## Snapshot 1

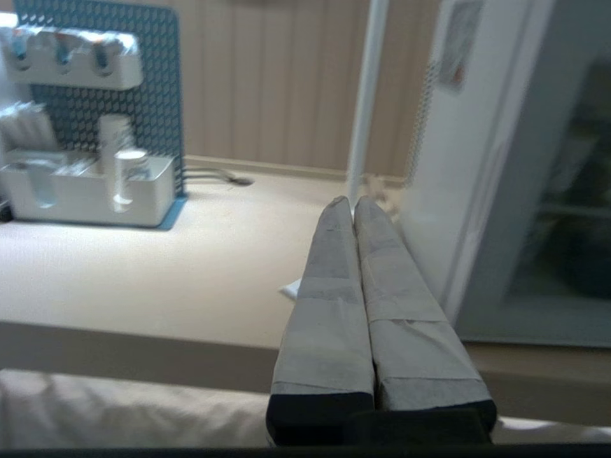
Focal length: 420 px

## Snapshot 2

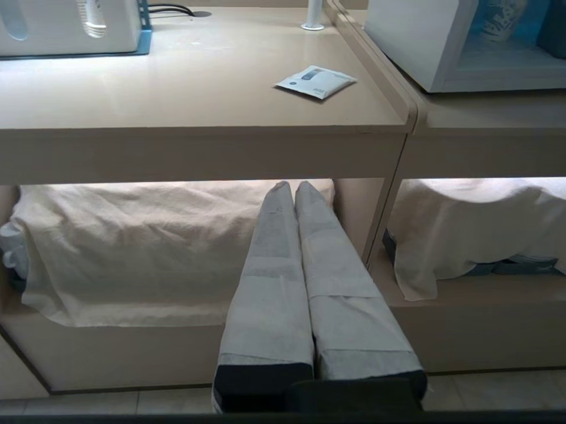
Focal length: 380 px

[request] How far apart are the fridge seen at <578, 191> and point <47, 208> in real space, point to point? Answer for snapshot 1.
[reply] 938 millimeters.
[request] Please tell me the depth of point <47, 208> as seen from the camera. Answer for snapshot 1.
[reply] 810 millimeters.
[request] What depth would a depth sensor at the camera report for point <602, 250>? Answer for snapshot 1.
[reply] 638 millimeters.
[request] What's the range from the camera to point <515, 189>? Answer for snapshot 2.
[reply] 915 millimeters.
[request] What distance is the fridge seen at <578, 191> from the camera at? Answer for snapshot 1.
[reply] 629 millimeters.
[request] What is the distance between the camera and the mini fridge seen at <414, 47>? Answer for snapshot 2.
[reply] 693 millimeters.
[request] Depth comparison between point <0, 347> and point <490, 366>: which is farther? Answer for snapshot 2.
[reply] Point <490, 366>.
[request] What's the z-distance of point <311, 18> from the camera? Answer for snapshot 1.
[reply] 1014 millimeters.
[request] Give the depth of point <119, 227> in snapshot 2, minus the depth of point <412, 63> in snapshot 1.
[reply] -202 millimeters.
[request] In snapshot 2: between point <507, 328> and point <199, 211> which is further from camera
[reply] Point <507, 328>.
